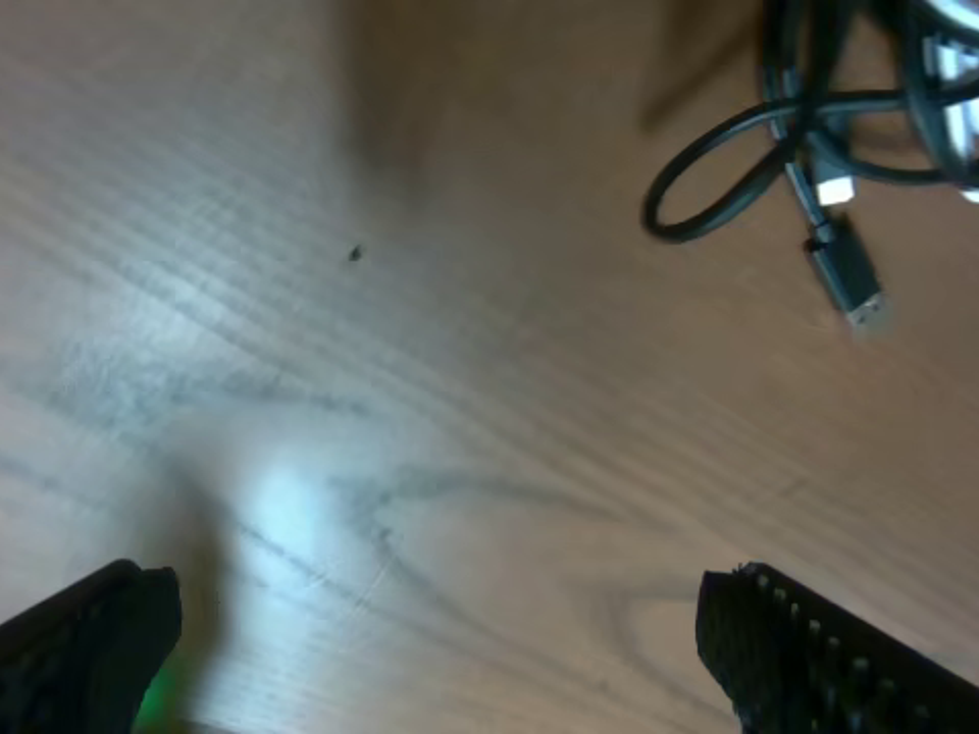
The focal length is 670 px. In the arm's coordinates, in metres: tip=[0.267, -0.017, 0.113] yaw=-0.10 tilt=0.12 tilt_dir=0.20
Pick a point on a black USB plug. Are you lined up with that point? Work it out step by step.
Black USB plug: pixel (837, 255)
Where the gripper would land: (393, 314)
Error right in the picture ≈ 0.140 m
Error up in the picture ≈ 0.019 m
Picture right, in the arm's axes = (cos(yaw), sin(yaw)) = (cos(-0.10), sin(-0.10)) = (0.995, -0.100)
Picture up, in the arm's axes = (-sin(yaw), cos(yaw)) = (0.100, 0.995)
Move = error right * picture right + error up * picture up = 0.140 * (0.995, -0.100) + 0.019 * (0.100, 0.995) = (0.141, 0.005) m
New position = tip + move = (0.267, -0.017) + (0.141, 0.005) = (0.408, -0.012) m
Distance to move = sqrt(0.141^2 + 0.005^2) = 0.141 m
Lined up (within 0.02 m)? 0.141 >= 0.02, so no
